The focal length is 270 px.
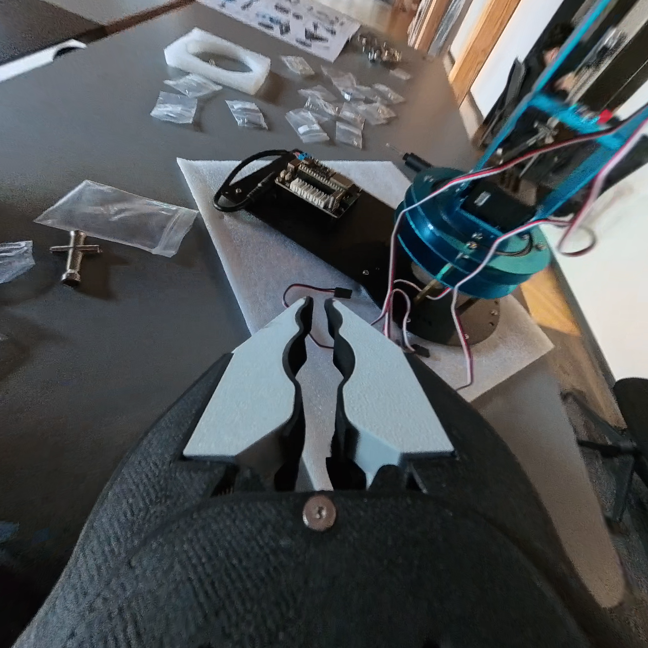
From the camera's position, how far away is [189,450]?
6.5 cm

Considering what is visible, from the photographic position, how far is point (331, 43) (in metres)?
0.603

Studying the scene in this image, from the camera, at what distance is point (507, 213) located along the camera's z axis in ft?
0.615

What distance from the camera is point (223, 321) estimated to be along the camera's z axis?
194 mm

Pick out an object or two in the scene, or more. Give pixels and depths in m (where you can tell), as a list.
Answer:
- white foam sheet [252,252]: 0.230 m
- black base plate [350,245]: 0.259 m
- loose red-black wire [342,293]

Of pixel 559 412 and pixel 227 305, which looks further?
pixel 559 412

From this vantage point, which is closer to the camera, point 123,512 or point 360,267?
point 123,512

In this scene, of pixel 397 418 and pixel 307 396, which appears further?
pixel 307 396

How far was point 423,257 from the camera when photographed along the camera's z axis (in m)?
0.205

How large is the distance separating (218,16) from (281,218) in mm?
569

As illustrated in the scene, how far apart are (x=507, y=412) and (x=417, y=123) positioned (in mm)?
533

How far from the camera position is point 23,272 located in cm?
17.2

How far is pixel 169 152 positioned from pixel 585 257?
122.11 inches

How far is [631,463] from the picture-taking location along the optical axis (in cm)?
133.4

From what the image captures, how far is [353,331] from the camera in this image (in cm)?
10.6

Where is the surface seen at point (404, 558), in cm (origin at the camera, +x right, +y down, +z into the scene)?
(1.3, 3.8, 4.5)

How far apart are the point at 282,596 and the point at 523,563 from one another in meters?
0.039

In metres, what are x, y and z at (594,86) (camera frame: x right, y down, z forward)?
(3.629, -3.194, 3.652)
